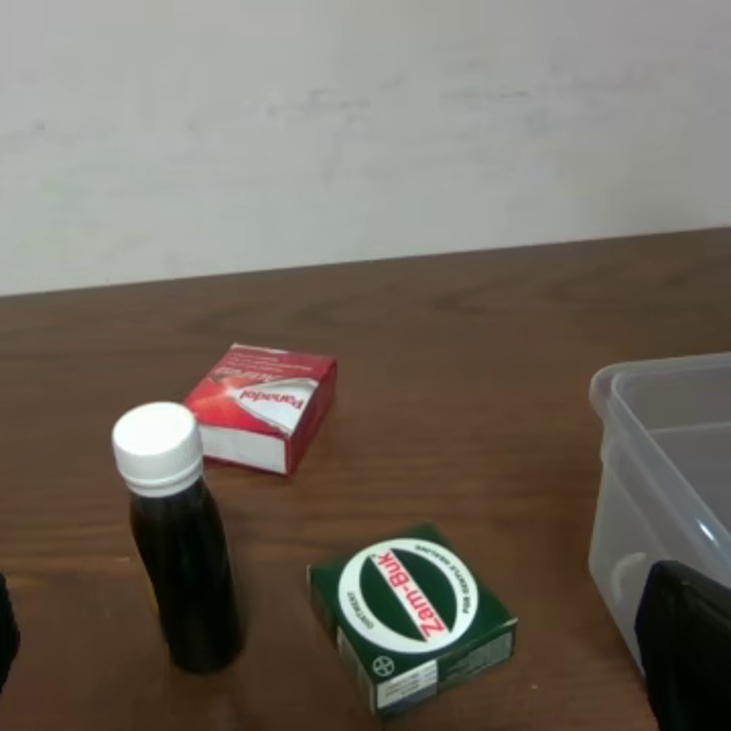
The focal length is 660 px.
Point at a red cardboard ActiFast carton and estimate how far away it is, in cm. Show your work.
Position in the image: (260, 399)
Opposite edges: (194, 391), (321, 418)
Size in pixels = √((321 - 194)² + (418 - 391)²) = 130 px
Actual size ≈ 7.6 cm
Distance = focal length · actual size / size in pixels = 660 · 7.6 / 130 = 38.6 cm
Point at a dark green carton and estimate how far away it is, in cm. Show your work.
Position in the image: (419, 626)
Opposite edges: (379, 543), (450, 685)
Size in pixels = √((450 - 379)² + (685 - 543)²) = 159 px
Actual size ≈ 6.1 cm
Distance = focal length · actual size / size in pixels = 660 · 6.1 / 159 = 25.3 cm
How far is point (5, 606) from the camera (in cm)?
9.6
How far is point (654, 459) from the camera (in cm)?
22.3
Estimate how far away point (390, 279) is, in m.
0.586
